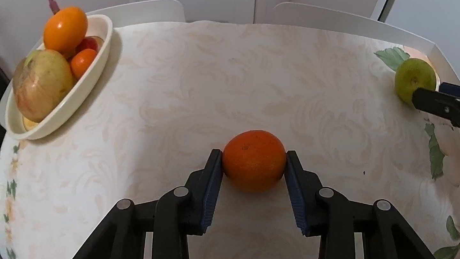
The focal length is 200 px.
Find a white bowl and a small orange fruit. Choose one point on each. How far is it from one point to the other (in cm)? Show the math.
White bowl: at (100, 24), depth: about 18.3 cm
Small orange fruit: at (254, 155), depth: about 10.7 cm
Offset across the image: about 24.2 cm
Depth offset = 18.3 - 10.7 = 7.6 cm
Total distance = sqrt(offset across the image^2 + depth offset^2) = sqrt(24.2^2 + 7.6^2) = 25.4 cm
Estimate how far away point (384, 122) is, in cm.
15.5
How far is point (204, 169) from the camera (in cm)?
10.1
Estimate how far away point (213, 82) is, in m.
0.17
